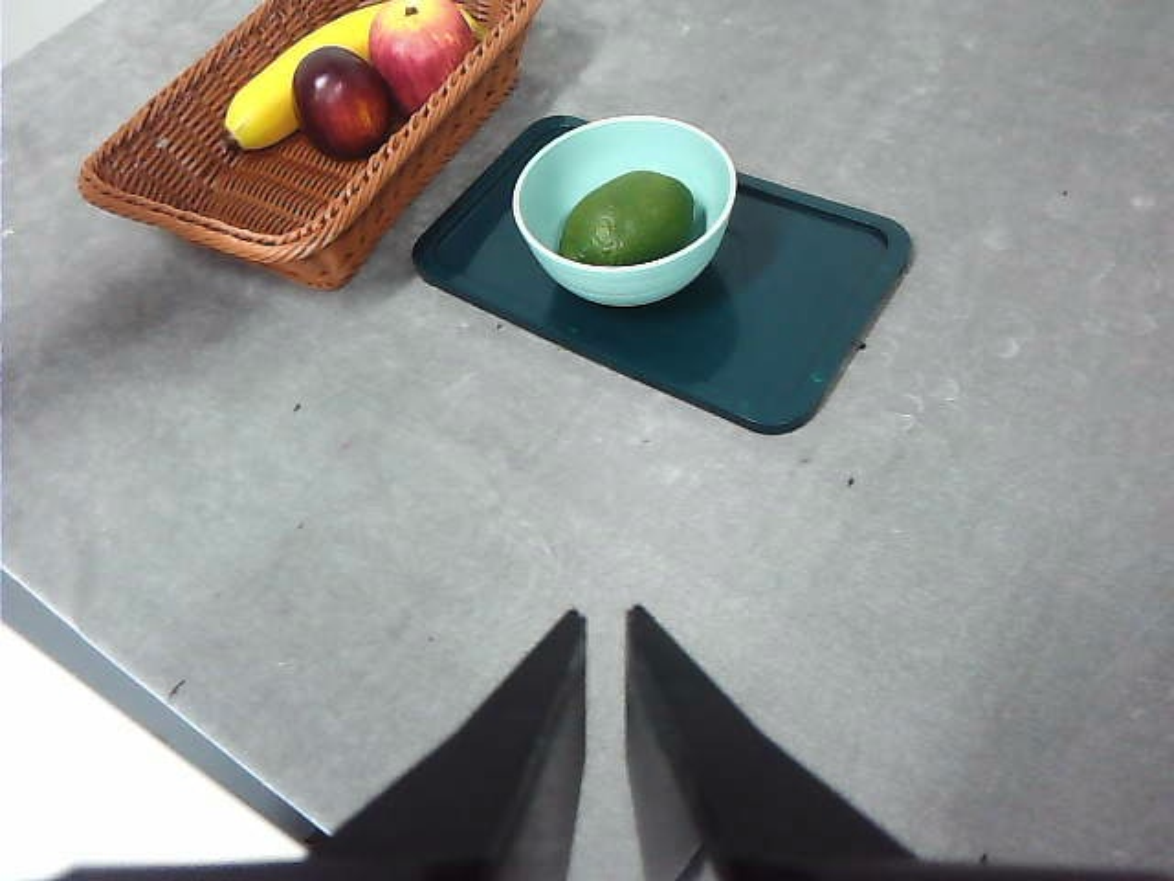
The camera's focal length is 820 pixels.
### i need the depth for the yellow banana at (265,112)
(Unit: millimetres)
544 mm.

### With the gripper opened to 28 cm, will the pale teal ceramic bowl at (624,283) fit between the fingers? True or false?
True.

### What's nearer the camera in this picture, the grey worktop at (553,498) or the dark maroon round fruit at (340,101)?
The grey worktop.

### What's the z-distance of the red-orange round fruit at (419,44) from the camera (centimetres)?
52.5 cm.

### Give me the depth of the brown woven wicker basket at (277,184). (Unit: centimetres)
55.4 cm.

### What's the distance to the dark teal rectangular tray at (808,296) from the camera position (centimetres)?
46.3 cm.

